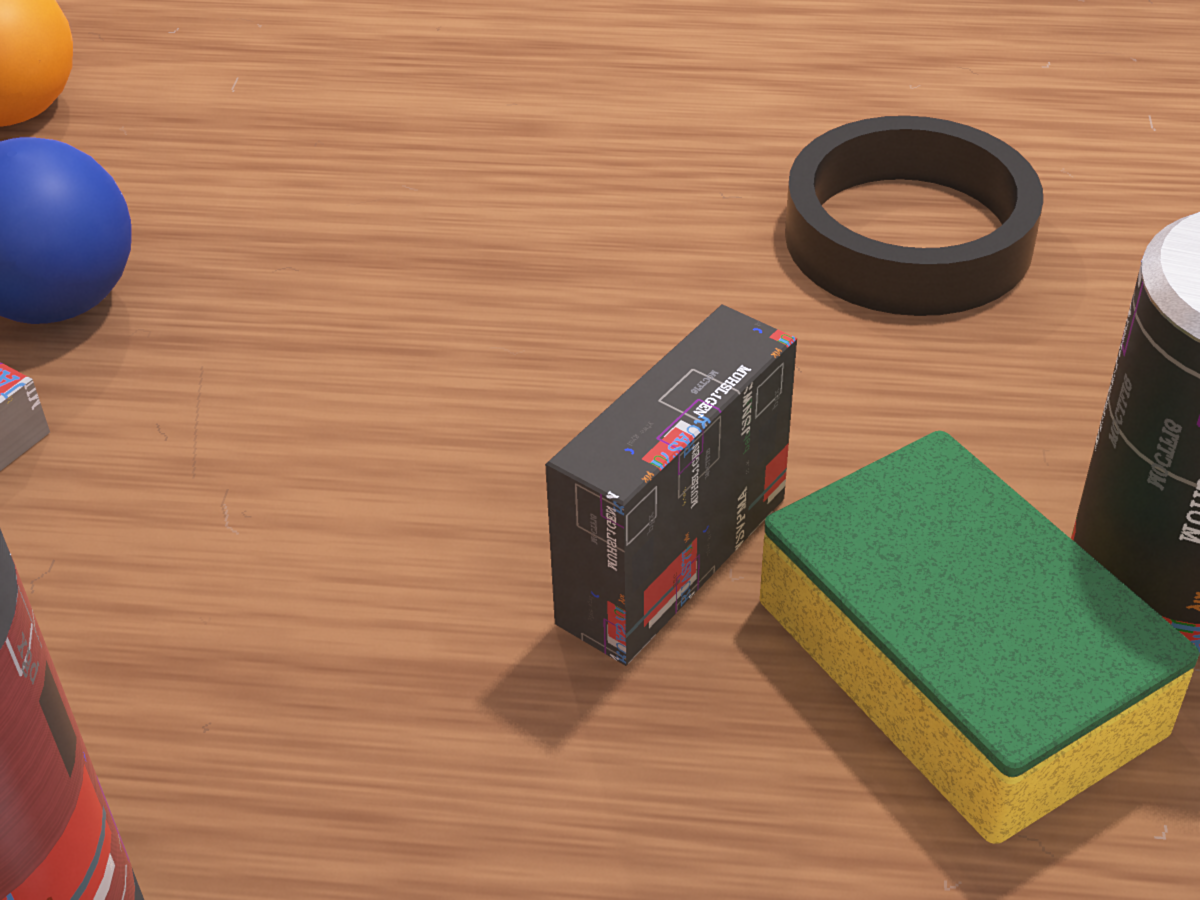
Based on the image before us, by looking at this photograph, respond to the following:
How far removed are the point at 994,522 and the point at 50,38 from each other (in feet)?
1.437

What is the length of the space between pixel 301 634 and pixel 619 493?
121mm

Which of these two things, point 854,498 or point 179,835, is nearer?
point 179,835

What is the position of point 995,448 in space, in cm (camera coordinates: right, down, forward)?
(13.3, -0.1, 57.4)

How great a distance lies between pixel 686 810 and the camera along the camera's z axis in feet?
1.555

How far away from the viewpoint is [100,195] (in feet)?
1.971

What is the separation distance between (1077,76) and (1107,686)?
0.368 meters

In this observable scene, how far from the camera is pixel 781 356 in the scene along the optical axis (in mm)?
506

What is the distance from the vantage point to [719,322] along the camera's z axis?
51.4cm

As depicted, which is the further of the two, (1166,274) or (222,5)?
(222,5)

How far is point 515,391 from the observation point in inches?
23.59

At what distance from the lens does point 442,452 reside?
22.75 inches

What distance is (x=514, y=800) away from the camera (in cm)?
47.7

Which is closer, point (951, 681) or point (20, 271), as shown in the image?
point (951, 681)

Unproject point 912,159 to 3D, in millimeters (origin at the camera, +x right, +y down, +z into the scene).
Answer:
(124, -116, 678)

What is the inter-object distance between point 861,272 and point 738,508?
13.2 centimetres

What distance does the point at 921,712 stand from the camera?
465 millimetres

